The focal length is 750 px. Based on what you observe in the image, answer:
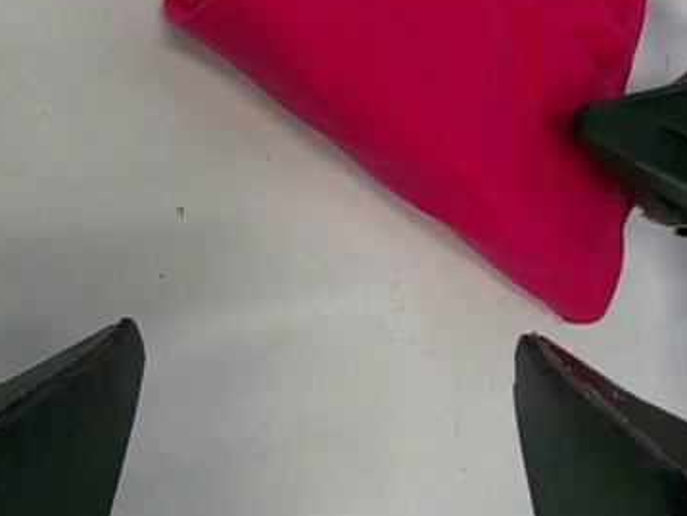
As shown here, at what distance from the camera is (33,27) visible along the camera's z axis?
0.718 feet

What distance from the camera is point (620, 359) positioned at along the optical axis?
0.442 m

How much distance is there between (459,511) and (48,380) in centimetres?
27.9

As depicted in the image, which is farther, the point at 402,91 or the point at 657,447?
the point at 402,91

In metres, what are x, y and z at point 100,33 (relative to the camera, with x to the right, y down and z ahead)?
(-0.075, -0.069, 0.231)

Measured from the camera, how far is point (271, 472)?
28.2 centimetres

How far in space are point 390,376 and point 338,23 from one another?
0.486 feet

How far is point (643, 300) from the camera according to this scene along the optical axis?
1.496 feet

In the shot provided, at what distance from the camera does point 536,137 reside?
0.331 metres

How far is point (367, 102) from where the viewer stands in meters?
0.256

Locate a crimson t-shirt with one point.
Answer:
(417,23)

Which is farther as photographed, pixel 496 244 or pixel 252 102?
pixel 496 244

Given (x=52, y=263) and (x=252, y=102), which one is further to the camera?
(x=252, y=102)

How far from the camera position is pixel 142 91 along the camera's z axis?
24.2 centimetres

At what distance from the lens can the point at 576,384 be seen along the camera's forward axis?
0.369 ft

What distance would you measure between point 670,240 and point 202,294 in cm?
33.7

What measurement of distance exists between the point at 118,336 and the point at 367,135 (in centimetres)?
14.4

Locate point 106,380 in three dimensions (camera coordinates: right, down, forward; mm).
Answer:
(-41, 21, 130)
